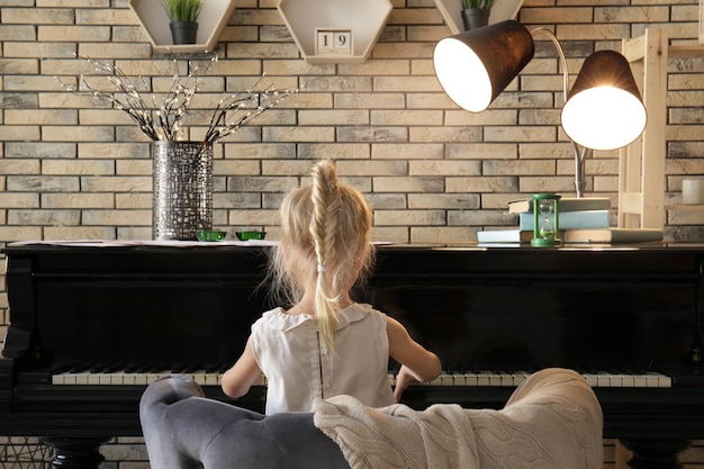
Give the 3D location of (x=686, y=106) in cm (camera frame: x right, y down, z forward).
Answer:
(123, -47, 342)

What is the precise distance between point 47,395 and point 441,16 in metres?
1.95

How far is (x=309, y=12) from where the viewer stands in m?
3.37

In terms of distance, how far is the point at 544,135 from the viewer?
3.42m

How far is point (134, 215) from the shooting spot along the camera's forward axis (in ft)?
11.3

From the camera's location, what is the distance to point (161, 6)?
11.1ft

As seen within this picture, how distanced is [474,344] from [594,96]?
2.86 ft

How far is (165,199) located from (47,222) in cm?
88

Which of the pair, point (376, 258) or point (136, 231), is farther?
point (136, 231)

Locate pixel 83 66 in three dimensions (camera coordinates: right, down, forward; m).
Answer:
(-0.98, -0.61, 3.41)

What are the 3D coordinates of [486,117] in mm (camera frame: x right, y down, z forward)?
(491, -428, 3410)

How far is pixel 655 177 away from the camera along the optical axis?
3.07 m

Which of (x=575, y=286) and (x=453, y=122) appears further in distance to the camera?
(x=453, y=122)

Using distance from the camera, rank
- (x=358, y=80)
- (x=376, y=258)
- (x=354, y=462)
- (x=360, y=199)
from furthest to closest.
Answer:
1. (x=358, y=80)
2. (x=376, y=258)
3. (x=360, y=199)
4. (x=354, y=462)

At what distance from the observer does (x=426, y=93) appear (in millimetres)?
3404

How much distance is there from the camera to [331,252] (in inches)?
72.9

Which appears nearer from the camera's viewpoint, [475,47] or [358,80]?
[475,47]

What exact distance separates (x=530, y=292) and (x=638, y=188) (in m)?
1.13

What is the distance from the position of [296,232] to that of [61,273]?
32.0 inches

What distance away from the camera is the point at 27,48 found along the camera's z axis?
11.2 ft

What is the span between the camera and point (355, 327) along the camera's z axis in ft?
6.25

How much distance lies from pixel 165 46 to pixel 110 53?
230 mm

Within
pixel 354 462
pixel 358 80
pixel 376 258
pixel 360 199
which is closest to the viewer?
pixel 354 462
